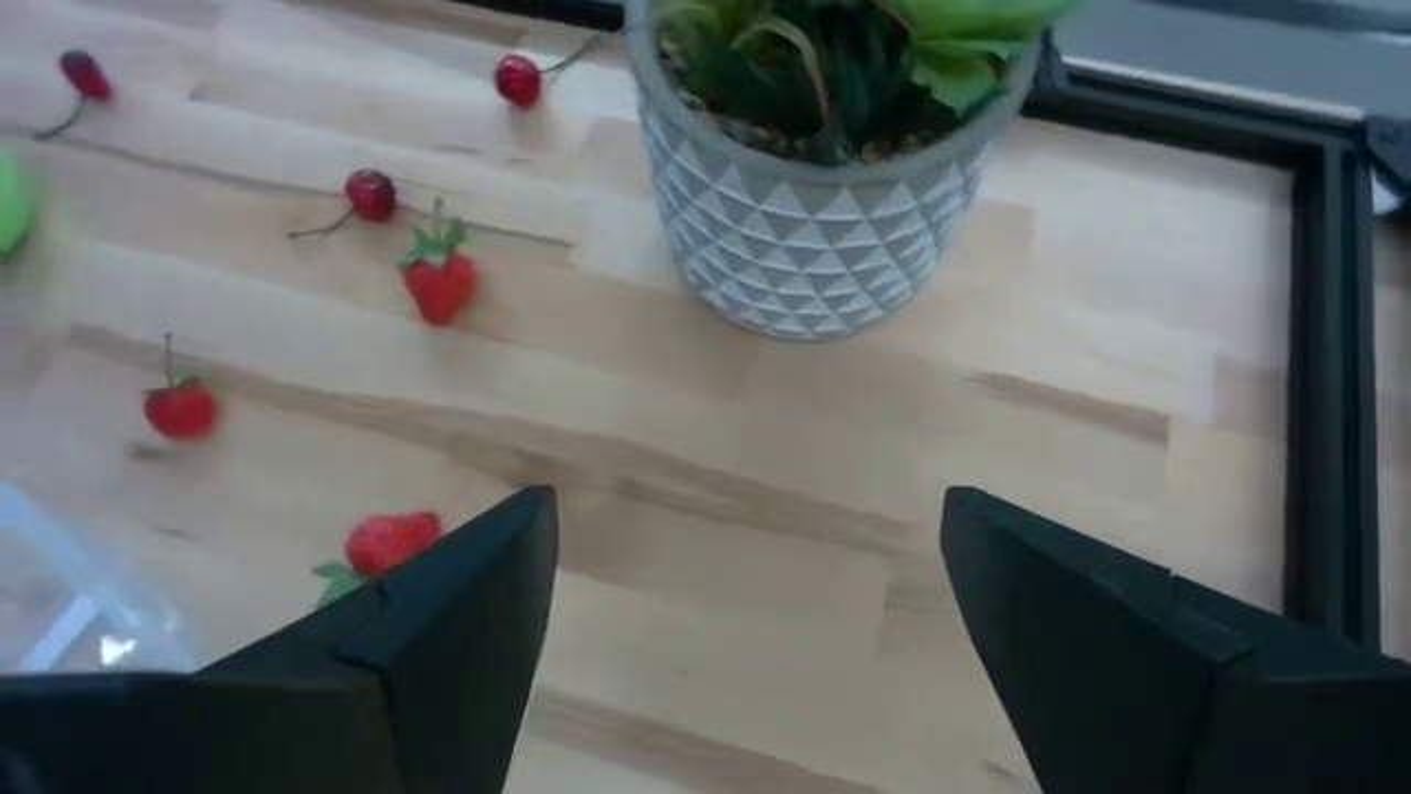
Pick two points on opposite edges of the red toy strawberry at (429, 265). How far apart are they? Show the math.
Physical span ~ 2.7 cm
Edges: (403, 272), (465, 256)
Apparent span = sqrt((465 - 403)**2 + (272 - 256)**2) = 64 px
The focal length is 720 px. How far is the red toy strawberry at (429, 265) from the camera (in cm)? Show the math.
Depth = focal length * physical span / apparent span = 720 * 2.7 / 64 = 30.4 cm
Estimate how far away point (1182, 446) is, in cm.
30.2
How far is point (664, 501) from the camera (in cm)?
30.3
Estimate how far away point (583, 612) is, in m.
0.289
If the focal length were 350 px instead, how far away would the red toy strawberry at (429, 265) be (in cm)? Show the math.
Depth = focal length * physical span / apparent span = 350 * 2.7 / 64 = 14.8 cm
